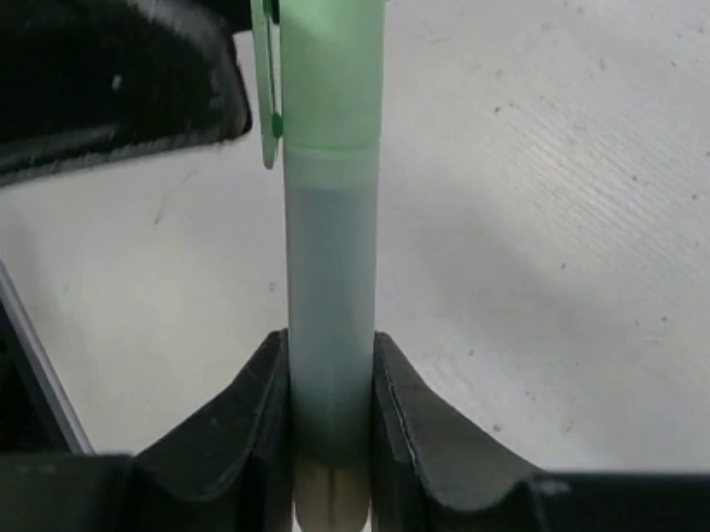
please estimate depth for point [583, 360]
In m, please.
0.280 metres

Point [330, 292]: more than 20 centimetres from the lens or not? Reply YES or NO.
NO

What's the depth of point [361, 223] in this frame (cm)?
9.7 centimetres

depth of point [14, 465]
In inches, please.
1.4 inches

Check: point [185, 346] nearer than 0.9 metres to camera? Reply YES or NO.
YES

